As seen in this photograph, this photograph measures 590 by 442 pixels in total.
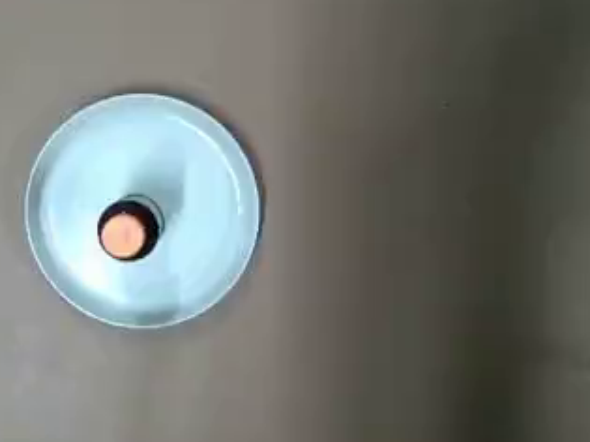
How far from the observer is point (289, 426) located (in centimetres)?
61.2

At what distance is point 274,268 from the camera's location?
598mm

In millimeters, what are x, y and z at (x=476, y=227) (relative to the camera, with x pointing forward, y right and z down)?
(618, 145, 6)

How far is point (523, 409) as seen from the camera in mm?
638

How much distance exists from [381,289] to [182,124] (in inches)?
8.27

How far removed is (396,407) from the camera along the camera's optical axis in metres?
0.622

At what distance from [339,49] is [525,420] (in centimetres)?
34.5

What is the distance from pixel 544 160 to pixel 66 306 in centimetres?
40.4

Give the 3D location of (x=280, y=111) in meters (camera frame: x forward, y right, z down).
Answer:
(0.588, -0.013, -0.087)

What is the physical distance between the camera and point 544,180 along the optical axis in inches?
24.49

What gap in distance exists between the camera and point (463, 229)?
61.6cm

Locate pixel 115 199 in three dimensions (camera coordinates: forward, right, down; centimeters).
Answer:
(57.0, -14.4, -1.7)

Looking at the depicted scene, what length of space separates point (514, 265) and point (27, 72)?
0.423m

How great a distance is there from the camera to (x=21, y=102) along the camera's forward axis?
1.830 ft

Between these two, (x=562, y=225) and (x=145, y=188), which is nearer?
(x=145, y=188)

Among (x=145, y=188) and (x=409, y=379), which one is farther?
(x=409, y=379)

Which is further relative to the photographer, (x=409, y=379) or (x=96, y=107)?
(x=409, y=379)

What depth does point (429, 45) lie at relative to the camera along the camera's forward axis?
0.599 meters

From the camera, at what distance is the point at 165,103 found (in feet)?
1.837

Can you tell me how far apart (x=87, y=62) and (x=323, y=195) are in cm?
21.6

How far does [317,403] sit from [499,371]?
0.153 metres
